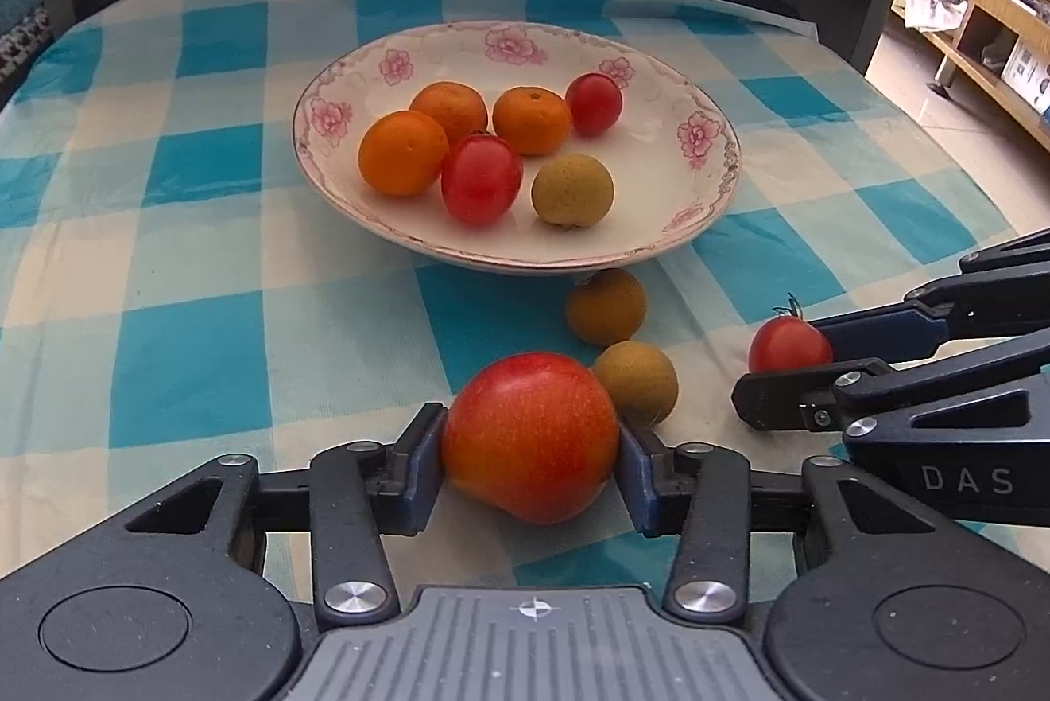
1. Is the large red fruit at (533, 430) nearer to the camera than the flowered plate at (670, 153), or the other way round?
the large red fruit
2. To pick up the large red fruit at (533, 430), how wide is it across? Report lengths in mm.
39 mm
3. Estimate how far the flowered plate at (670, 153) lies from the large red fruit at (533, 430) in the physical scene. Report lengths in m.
0.175 m
